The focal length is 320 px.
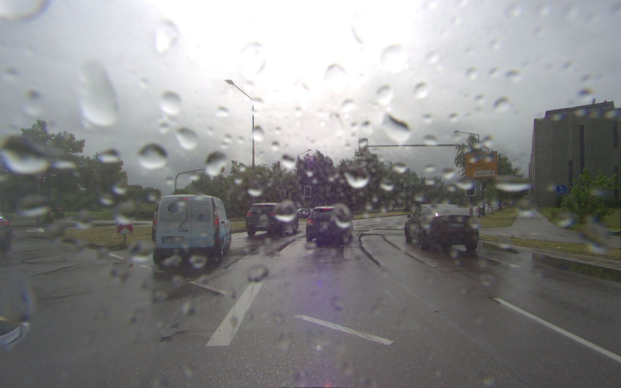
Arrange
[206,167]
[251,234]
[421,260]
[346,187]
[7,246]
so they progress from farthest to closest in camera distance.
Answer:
[346,187] → [206,167] → [251,234] → [7,246] → [421,260]

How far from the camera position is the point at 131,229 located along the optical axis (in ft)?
39.1

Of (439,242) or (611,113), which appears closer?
(439,242)

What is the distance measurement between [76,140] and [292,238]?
103ft

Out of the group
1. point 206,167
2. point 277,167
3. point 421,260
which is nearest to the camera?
point 421,260

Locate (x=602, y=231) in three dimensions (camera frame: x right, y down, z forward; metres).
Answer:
(15.28, 1.56, 16.64)

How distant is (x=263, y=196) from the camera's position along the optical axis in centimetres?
5127

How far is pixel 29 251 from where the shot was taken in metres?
10.6

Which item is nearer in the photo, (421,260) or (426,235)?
(421,260)

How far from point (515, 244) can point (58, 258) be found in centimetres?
1565

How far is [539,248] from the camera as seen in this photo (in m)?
11.5

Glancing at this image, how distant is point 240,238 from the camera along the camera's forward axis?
14873 mm

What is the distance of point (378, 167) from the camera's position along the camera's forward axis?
68.4 metres

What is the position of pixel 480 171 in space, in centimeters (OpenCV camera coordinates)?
(1010, -164, 1898)

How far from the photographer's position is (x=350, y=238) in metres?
15.8

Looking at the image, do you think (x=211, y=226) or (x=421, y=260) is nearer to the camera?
(x=211, y=226)

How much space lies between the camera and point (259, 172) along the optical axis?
49.6m

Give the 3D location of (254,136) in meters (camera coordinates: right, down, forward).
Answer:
(-4.45, -4.82, 24.96)

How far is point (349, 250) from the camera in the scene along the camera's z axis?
450 inches

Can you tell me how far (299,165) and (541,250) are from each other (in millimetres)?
44540

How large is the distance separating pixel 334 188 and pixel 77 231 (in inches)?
1905

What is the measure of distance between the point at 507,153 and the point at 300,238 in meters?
35.8

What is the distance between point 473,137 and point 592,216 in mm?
23509
